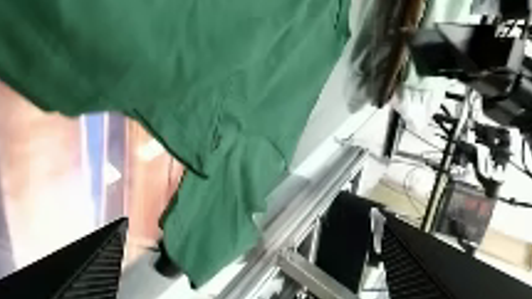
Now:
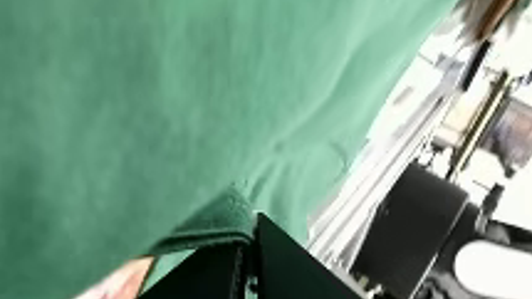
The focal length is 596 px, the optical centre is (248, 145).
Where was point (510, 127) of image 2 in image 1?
[461, 207]
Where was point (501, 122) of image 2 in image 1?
[451, 203]
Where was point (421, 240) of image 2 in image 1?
[358, 242]
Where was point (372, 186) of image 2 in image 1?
[313, 201]
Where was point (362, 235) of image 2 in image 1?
[315, 246]
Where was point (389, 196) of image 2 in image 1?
[330, 214]
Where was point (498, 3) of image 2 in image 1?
[388, 76]
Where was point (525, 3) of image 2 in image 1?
[406, 73]
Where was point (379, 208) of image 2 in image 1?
[324, 225]
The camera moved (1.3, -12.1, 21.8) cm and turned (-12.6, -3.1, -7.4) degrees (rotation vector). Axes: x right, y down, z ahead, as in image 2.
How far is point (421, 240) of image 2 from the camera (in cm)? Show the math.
Match in image 1: (358, 242)
Lens distortion: small
Without the rotation = (358, 242) rotated by (12.6, 3.1, 7.4) degrees = (385, 126)
Disparity in y = 126 - 240 = -114 px
Pixels from centre = 126 - 145 = -19 px
Depth = (focal length * move down - pixels from centre * move ahead) / disparity = (596 * (-12.1) - (-19) * 21.8) / (-114) = (-7211.6 - (-414.2)) / (-114) = -6797.4 / (-114) = 59.6 cm
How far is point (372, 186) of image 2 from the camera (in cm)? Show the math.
Match in image 1: (313, 201)
Lens distortion: small
Without the rotation = (313, 201) rotated by (12.6, 3.1, 7.4) degrees = (347, 80)
Disparity in y = 80 - 186 = -106 px
Pixels from centre = 80 - 145 = -65 px
Depth = (focal length * move down - pixels from centre * move ahead) / disparity = (596 * (-12.1) - (-65) * 21.8) / (-106) = (-7211.6 - (-1417)) / (-106) = -5794.6 / (-106) = 54.7 cm
